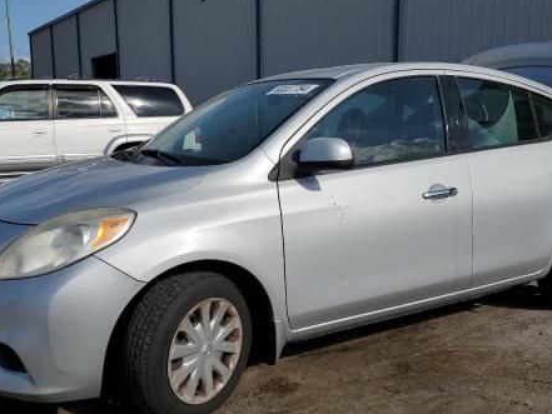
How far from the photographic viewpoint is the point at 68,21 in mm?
37046

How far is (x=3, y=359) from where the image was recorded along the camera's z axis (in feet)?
9.61

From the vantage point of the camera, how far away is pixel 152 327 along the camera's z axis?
2.88 m

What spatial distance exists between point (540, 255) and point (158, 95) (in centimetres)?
688

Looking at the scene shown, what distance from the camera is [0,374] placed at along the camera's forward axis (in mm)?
2904

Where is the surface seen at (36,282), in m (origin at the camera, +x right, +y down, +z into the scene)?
(-0.98, 0.31, 2.80)

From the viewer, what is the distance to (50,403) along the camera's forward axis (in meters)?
3.14

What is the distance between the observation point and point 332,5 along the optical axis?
16.5 meters

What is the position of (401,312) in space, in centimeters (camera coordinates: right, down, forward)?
(70, 58, 376)

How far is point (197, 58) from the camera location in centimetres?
2307

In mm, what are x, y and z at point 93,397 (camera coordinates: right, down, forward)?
(-791, 824, 2940)

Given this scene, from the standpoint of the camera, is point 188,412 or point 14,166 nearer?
point 188,412

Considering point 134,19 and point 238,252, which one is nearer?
point 238,252

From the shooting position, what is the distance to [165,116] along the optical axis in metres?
9.85

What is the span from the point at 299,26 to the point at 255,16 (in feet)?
7.36

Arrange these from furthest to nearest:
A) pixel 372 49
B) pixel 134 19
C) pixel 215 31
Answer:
pixel 134 19, pixel 215 31, pixel 372 49

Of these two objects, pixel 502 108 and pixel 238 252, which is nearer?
pixel 238 252

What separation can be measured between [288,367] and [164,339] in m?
1.08

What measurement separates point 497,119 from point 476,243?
0.82 meters

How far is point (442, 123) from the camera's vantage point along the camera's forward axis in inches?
154

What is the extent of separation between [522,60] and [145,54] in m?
22.4

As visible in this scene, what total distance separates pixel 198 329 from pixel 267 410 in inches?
22.4

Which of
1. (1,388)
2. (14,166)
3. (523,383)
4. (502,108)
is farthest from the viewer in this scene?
(14,166)
